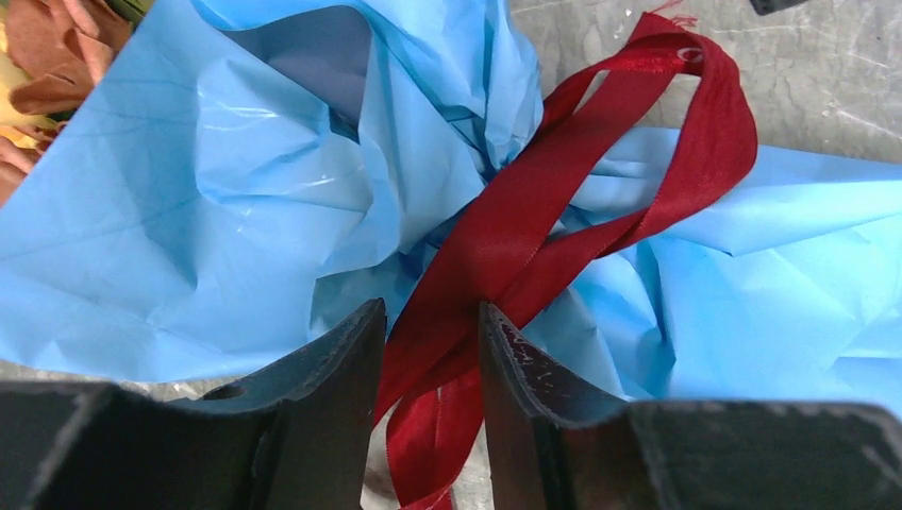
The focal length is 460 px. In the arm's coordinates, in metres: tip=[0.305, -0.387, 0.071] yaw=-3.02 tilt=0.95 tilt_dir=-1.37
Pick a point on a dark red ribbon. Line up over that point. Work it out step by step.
Dark red ribbon: at (532, 213)
Where the gripper would land: (431, 311)
Gap right in the image ≈ 0.032 m
Gap up in the image ≈ 0.031 m
Image right, in the arm's axes = (cos(yaw), sin(yaw)) = (cos(-3.02), sin(-3.02)) = (-0.993, -0.121)
Image up, in the arm's axes = (-sin(yaw), cos(yaw)) = (0.121, -0.993)
Move = gap right × image right + gap up × image up = 0.032 × (-0.993, -0.121) + 0.031 × (0.121, -0.993) = (-0.028, -0.035) m
Goal = tip + move = (0.305, -0.387) + (-0.028, -0.035) = (0.277, -0.422) m
Distance to move = √((-0.028)² + (-0.035)²) = 0.045 m
Lined up to begin with (within 0.02 m)? 0.045 ≥ 0.02, so no
